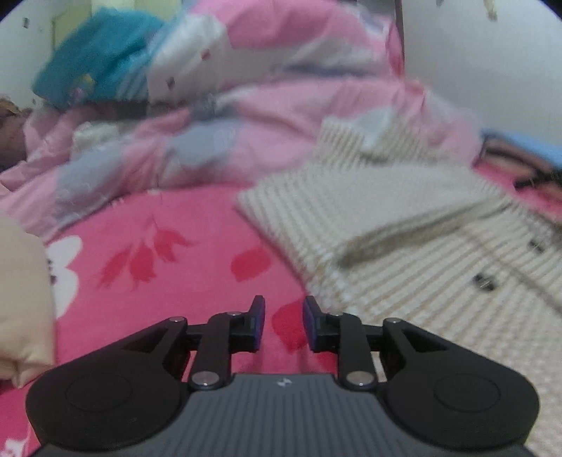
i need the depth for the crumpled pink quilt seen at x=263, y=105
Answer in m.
~0.474 meters.
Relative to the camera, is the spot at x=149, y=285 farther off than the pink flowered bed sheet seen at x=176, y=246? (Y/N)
N.
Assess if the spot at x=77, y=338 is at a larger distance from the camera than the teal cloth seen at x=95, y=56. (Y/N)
N.
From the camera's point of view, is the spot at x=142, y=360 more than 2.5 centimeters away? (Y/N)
Y.
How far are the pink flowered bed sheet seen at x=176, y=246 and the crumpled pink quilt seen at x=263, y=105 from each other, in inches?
~13.3 inches.
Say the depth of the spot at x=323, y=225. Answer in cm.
~26.1 centimeters.
